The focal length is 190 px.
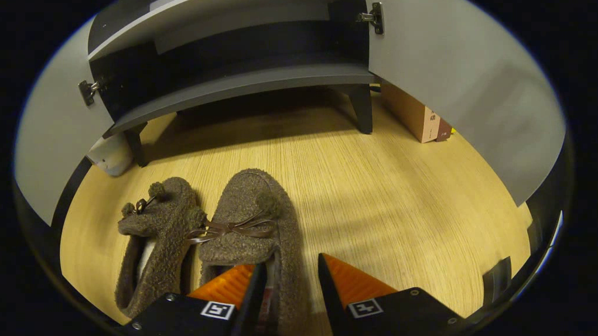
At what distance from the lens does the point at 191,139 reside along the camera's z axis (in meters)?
0.452

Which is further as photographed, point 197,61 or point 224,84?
point 197,61

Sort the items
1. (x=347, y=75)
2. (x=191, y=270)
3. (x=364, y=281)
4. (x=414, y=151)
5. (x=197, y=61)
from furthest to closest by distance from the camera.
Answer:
(x=197, y=61) → (x=414, y=151) → (x=347, y=75) → (x=191, y=270) → (x=364, y=281)

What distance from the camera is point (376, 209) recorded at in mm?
254

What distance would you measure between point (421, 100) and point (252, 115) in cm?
43.3

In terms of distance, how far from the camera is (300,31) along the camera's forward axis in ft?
1.281

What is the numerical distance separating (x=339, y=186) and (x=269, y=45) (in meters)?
0.470

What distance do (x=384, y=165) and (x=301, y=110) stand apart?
275 millimetres

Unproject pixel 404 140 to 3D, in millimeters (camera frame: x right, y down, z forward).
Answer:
(228, -67, 355)

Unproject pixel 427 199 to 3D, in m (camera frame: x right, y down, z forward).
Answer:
(0.212, 0.057, 0.250)

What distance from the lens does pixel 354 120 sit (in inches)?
16.46

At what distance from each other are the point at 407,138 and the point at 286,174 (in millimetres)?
280

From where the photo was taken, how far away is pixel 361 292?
0.255ft

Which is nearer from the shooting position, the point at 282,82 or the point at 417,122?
the point at 282,82

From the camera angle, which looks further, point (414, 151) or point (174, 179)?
point (414, 151)

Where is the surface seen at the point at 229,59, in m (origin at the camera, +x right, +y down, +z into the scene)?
(-0.198, -0.365, 0.434)

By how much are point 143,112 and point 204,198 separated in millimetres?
246

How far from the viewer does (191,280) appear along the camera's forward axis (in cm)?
18.9

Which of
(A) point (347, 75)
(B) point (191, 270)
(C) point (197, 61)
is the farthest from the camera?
(C) point (197, 61)

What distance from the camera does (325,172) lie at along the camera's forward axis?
314 mm

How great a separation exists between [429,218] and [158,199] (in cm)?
41.3

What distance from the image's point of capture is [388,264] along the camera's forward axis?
0.632ft

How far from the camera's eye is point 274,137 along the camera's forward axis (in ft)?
1.316
